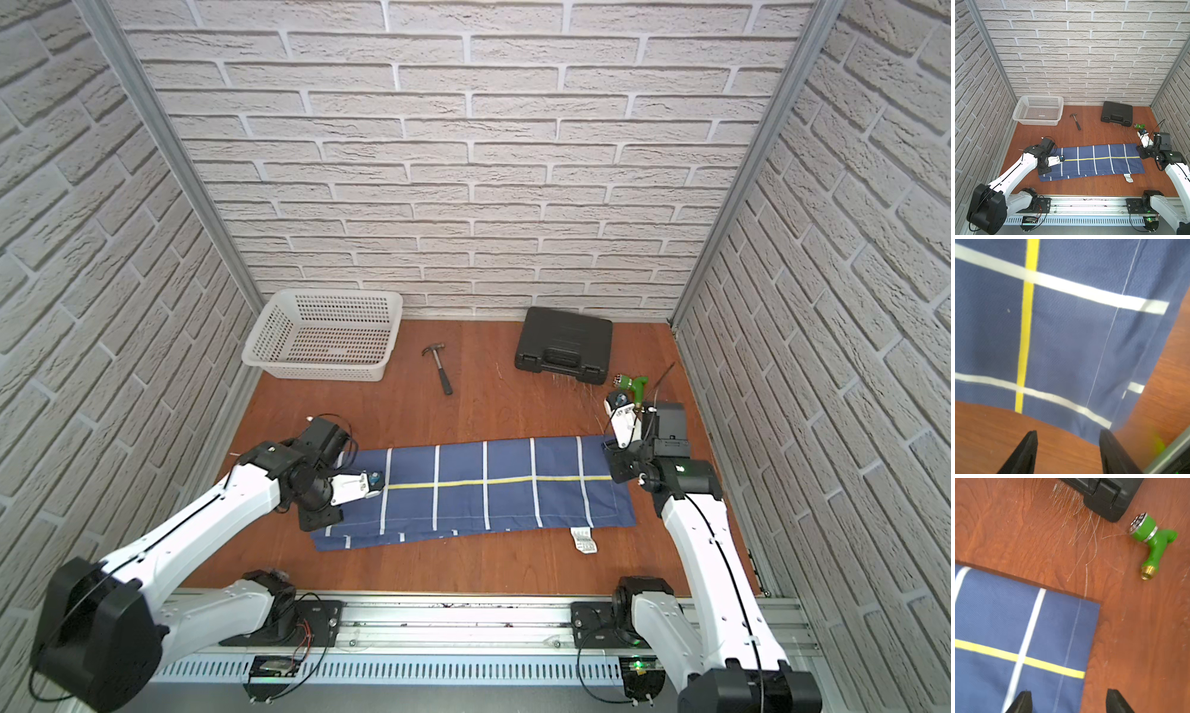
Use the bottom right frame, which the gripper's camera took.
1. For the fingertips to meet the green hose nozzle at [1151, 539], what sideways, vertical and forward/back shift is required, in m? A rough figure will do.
Right by 0.14m, up by 0.06m, forward by 0.25m
